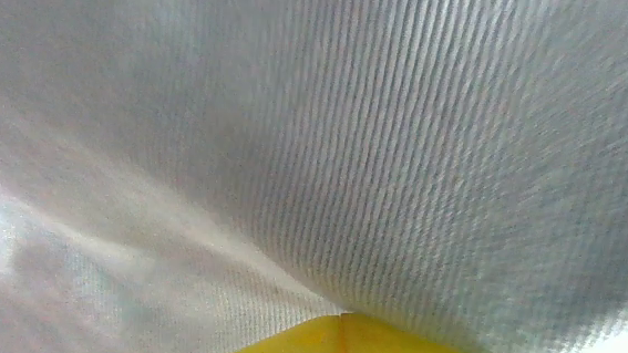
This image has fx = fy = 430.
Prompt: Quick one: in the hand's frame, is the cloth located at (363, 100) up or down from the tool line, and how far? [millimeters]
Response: It's 50 mm up.

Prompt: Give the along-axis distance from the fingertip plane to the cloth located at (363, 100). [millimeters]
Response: 7 mm from the fingertips.

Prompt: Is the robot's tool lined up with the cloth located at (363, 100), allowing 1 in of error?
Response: no

